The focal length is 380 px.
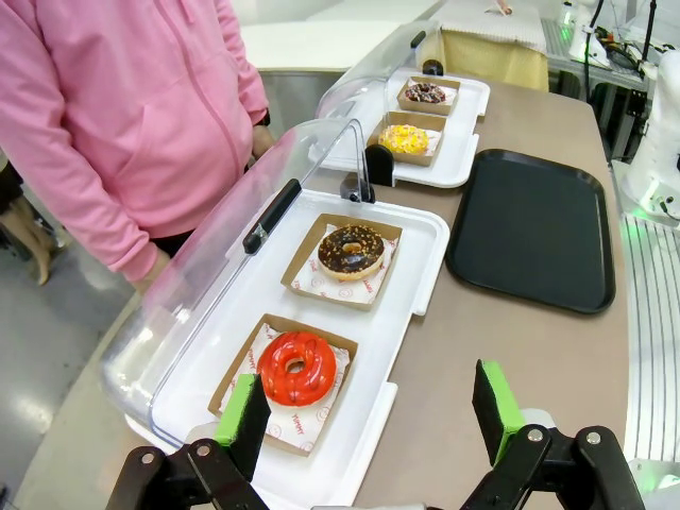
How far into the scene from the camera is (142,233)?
540 millimetres

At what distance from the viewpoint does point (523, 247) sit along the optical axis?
0.547m

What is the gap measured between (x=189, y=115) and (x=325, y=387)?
443mm

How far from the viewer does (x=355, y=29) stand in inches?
43.85

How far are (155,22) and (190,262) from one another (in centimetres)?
35.7

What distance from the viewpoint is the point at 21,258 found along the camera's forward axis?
2.172 m

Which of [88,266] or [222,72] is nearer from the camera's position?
[222,72]

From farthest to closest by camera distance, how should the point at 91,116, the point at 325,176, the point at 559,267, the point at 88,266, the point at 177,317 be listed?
the point at 88,266 → the point at 325,176 → the point at 559,267 → the point at 91,116 → the point at 177,317

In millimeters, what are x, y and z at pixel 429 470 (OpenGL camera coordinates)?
(87, -208, -368)

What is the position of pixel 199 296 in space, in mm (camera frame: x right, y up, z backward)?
(-138, -20, -338)

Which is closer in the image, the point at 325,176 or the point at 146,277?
the point at 146,277

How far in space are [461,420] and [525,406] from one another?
80mm

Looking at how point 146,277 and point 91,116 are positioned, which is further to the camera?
point 146,277

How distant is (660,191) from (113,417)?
1087 mm

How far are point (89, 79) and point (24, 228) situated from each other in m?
2.143

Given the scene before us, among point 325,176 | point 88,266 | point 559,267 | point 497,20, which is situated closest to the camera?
point 559,267

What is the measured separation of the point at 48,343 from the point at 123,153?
6.262 feet

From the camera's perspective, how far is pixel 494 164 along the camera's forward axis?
0.682m

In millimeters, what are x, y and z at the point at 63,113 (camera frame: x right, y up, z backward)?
(-381, 216, -380)

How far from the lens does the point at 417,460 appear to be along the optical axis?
37.7 centimetres

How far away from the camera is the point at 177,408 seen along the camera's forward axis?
0.436 m

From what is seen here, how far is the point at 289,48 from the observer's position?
103.7 cm

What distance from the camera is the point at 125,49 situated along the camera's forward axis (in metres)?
0.389
